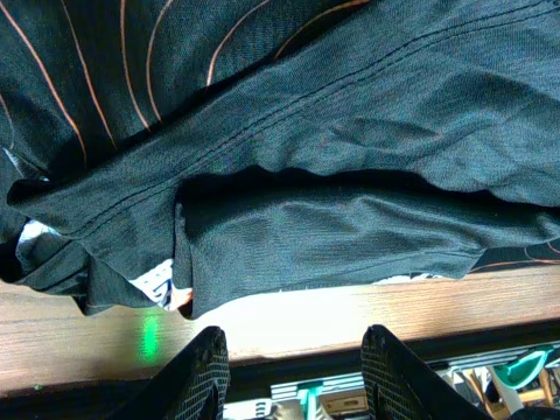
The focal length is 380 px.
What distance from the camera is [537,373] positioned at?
386 millimetres

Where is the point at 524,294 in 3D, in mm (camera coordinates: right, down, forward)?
(197, 68, 296)

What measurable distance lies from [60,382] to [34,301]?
0.134 m

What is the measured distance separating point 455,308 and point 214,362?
26.8 centimetres

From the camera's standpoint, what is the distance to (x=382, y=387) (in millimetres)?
75

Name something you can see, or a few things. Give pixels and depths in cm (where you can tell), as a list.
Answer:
- small green glint (148,338): 24.9 cm
- shirt (387,139)

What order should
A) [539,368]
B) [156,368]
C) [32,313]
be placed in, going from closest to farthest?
[32,313] → [156,368] → [539,368]

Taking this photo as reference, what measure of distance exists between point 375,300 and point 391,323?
60 millimetres

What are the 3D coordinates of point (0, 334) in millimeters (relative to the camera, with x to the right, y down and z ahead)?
(-153, 68, 213)

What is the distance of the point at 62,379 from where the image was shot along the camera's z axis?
284mm

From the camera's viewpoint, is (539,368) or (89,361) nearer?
(89,361)

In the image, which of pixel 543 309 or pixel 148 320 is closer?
pixel 148 320

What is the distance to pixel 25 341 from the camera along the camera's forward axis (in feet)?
0.735

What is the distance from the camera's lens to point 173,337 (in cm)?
25.4

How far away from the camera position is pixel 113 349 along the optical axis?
0.254 metres

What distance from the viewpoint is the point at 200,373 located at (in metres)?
0.073

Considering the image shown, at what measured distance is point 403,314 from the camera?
289mm

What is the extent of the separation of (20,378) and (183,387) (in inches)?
10.85
